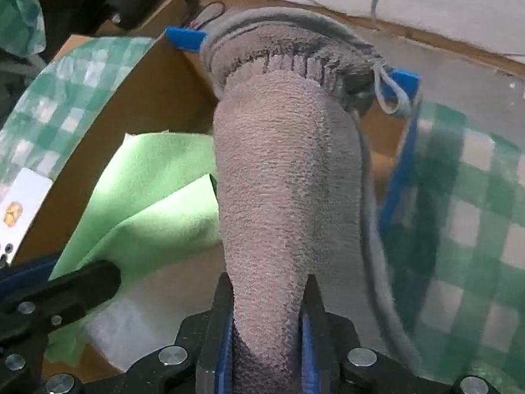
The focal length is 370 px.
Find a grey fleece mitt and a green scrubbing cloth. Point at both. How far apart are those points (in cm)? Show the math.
Grey fleece mitt: at (297, 201), depth ≈ 10.8 cm
Green scrubbing cloth: at (150, 214), depth ≈ 15.0 cm
Difference across the image ≈ 5.8 cm
Depth difference = 15.0 - 10.8 = 4.2 cm
Straight-line distance = √(difference across the image² + depth difference²) = √(5.8² + 4.2²) = 7.2 cm
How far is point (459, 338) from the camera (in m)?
0.24
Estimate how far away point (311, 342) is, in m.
0.08
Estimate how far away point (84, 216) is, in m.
0.15
